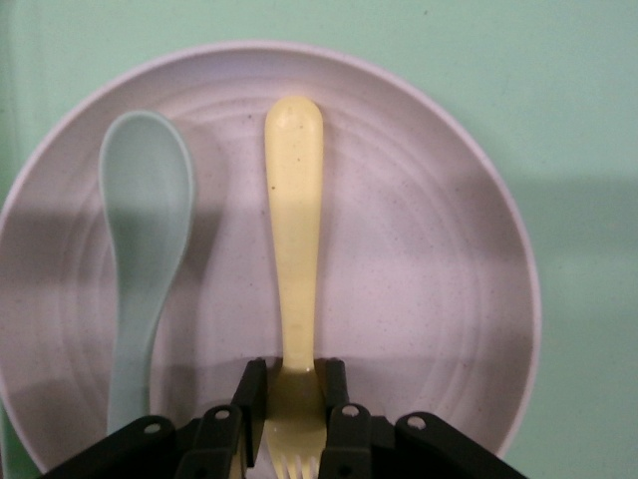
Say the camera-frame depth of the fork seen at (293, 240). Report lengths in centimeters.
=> 14.1
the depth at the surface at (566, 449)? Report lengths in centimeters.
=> 16.2
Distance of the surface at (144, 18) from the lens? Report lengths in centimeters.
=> 15.4
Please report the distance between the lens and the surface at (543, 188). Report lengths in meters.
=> 0.153
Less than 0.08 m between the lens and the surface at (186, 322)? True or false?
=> False.
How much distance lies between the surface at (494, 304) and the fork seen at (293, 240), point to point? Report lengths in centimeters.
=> 8.0
